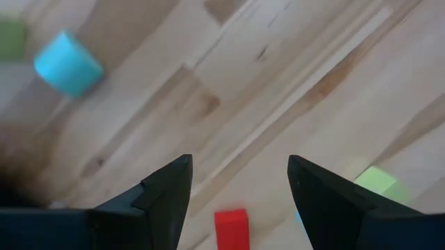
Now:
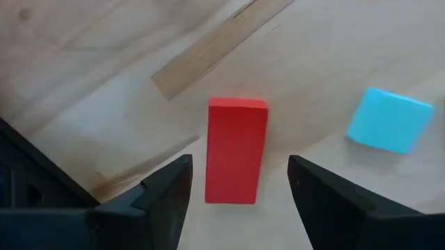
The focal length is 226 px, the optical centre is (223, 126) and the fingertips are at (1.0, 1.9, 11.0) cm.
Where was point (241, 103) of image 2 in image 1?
[232, 215]
